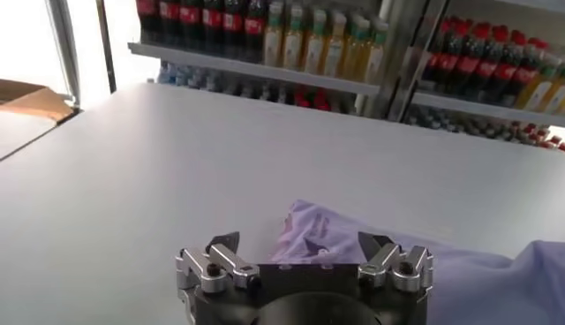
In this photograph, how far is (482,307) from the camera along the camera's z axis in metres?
0.233

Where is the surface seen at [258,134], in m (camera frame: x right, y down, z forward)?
(-0.040, -0.046, 0.434)

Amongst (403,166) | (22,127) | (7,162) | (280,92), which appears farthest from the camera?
(280,92)

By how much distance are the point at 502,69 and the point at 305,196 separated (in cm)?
104.7

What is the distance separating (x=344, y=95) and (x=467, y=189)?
91.0cm

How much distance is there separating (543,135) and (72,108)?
241.4cm

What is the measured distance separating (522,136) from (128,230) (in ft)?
4.963

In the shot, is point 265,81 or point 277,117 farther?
point 265,81

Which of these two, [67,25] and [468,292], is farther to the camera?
[67,25]

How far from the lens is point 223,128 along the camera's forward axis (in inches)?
17.01

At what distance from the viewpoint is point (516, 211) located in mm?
384

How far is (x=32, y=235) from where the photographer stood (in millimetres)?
231

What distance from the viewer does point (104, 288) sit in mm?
207

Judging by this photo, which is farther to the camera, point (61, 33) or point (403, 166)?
point (61, 33)

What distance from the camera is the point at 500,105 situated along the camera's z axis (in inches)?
41.36

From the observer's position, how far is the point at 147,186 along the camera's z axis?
0.998 feet

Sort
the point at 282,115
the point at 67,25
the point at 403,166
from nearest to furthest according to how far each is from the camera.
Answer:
the point at 403,166 < the point at 282,115 < the point at 67,25

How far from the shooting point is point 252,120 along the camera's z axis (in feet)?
1.537

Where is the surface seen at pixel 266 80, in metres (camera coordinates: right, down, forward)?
(-0.081, -0.360, 1.238)

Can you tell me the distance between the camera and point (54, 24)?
1.463 m

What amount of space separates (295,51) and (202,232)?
84.1 centimetres

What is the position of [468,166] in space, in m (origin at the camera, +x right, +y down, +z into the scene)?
(0.296, 0.002, 0.465)
